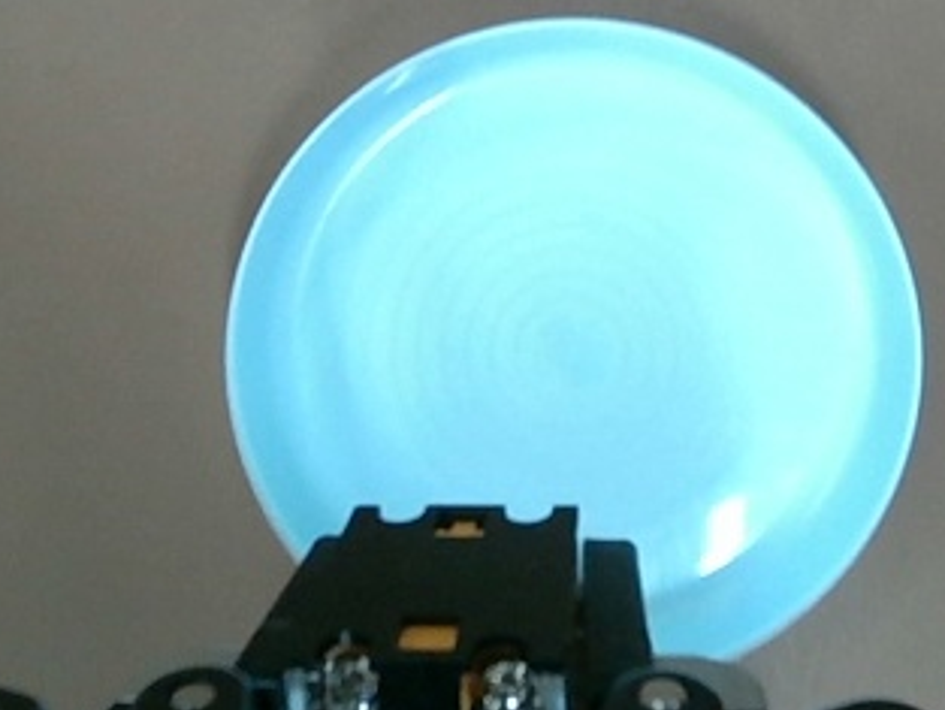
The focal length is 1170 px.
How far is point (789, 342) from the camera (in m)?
0.322
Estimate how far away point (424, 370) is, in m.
0.329
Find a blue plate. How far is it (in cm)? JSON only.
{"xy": [569, 264], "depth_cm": 32.3}
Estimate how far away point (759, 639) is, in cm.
32.4
